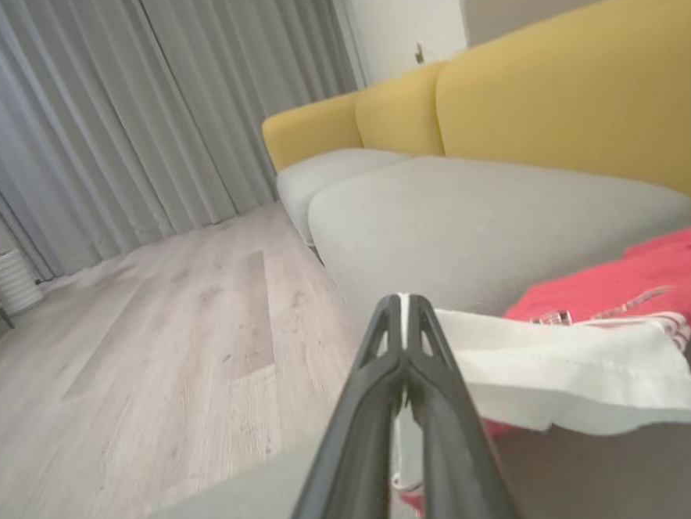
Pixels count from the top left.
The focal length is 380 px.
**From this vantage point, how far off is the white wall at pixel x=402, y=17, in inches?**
Around 83.6 inches.

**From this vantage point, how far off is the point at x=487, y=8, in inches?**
Around 57.5 inches.

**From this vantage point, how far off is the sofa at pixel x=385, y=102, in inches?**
Around 76.4 inches.

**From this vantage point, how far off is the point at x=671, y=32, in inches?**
Around 22.3 inches.

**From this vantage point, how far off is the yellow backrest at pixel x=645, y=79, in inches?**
Around 24.8 inches.

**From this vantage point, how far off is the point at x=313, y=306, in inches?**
Around 55.1 inches.

